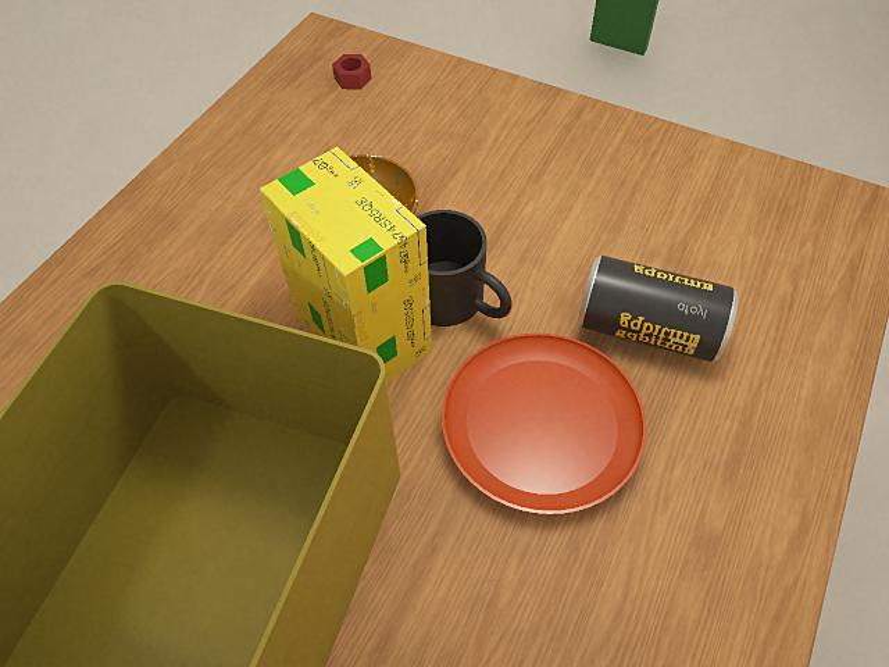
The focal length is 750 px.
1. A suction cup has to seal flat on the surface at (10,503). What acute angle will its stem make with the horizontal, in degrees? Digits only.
0
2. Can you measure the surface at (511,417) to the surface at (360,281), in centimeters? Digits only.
18.5
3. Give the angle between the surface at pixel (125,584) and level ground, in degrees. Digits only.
0
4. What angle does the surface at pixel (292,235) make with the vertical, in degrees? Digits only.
0
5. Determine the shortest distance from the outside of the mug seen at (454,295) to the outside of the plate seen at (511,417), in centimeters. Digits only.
1.7
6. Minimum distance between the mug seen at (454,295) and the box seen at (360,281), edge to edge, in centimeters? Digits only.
1.2
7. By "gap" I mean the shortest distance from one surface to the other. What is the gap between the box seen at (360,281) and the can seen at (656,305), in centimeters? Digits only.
12.8
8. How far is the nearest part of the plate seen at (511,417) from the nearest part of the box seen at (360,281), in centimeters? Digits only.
3.5
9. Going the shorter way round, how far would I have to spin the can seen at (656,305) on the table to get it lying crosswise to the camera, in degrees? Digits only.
19
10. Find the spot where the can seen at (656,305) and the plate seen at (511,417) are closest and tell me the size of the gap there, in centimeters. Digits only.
1.3
